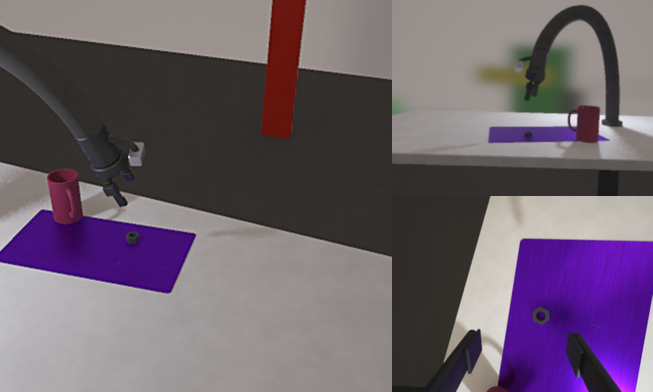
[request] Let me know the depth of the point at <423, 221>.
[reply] Approx. 1592mm.
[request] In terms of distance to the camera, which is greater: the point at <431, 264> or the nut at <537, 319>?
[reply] The point at <431, 264>.
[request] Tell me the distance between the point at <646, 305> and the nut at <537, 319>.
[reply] Approx. 156mm.
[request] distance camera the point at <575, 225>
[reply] Approx. 210mm.
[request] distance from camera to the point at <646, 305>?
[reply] Approx. 177mm.
